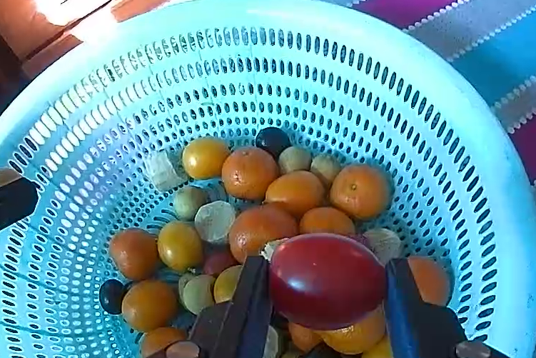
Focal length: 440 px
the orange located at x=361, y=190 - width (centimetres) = 4.1
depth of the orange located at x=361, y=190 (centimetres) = 29.6
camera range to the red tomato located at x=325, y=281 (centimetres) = 10.8
